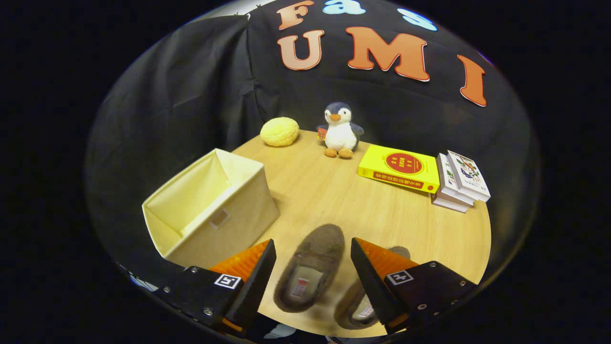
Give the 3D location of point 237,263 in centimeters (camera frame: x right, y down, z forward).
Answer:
(-5.3, 7.2, 9.0)

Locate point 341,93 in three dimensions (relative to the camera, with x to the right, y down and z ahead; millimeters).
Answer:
(153, -467, 642)

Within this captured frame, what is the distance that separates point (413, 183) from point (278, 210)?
37.7 centimetres

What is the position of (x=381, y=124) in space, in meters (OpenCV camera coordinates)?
(0.332, -0.287, 0.636)

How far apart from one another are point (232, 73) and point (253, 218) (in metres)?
1.038

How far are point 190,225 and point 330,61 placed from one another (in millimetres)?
920

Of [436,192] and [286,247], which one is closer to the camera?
[286,247]

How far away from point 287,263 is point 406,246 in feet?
0.863

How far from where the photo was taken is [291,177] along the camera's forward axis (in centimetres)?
48.8

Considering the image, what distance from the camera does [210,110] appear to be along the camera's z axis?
0.730 m

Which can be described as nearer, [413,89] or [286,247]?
[286,247]

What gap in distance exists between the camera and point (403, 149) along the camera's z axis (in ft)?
2.103

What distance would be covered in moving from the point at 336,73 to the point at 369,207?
0.683m

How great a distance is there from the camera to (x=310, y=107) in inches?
31.29

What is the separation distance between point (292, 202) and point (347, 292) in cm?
28.3

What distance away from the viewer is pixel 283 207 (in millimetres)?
394

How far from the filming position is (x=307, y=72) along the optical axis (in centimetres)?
64.2

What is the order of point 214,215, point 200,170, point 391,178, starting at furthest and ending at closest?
point 391,178
point 200,170
point 214,215

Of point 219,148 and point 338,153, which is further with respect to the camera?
point 219,148

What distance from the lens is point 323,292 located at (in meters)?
0.216

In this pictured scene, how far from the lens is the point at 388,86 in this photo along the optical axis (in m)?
0.493

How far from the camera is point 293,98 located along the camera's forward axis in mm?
814

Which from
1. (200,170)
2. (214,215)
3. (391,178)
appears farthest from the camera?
(391,178)
